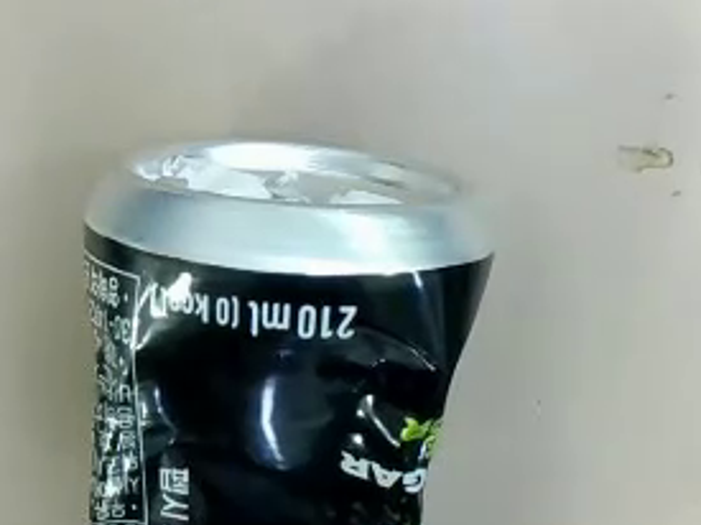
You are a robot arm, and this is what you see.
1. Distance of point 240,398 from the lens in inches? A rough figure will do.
4 in
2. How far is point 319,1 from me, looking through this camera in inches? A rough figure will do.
5 in
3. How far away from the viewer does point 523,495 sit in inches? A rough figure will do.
6 in
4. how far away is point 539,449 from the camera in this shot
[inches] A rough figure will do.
6 in
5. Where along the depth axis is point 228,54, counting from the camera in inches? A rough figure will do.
5 in
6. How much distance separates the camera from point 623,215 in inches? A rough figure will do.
6 in
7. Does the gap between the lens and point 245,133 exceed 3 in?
yes
